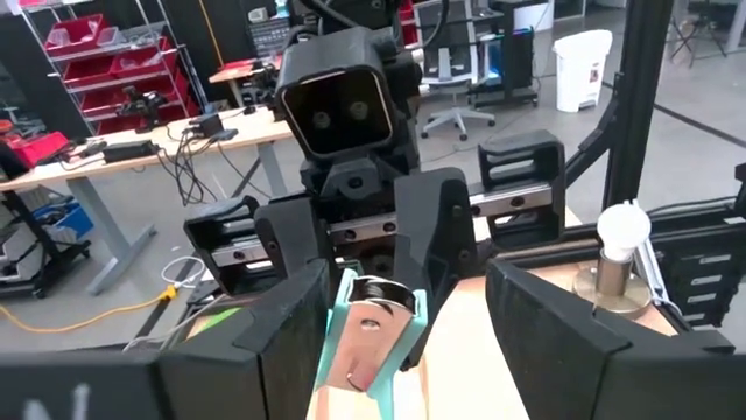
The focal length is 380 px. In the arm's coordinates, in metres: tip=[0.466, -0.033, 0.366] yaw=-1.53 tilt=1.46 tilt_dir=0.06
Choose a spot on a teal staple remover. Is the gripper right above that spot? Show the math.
Teal staple remover: at (377, 321)
Spot straight below the gripper: (421, 342)
Gap right in the image ≈ -0.009 m
Gap up in the image ≈ -0.019 m (measured parallel to the ground, though from here the point appears above the landing spot)
Image right, in the arm's axes = (cos(yaw), sin(yaw)) = (cos(-1.53), sin(-1.53)) = (0.041, -0.999)
Image up, in the arm's axes = (-sin(yaw), cos(yaw)) = (0.999, 0.041)
Move = gap right × image right + gap up × image up = -0.009 × (0.041, -0.999) + (-0.019) × (0.999, 0.041) = (-0.019, 0.008) m
Target = tip + move = (0.466, -0.033) + (-0.019, 0.008) = (0.447, -0.025) m
Distance to move = √((-0.019)² + 0.008²) = 0.021 m
Lined up (within 0.02 m)? 0.021 ≥ 0.02, so no
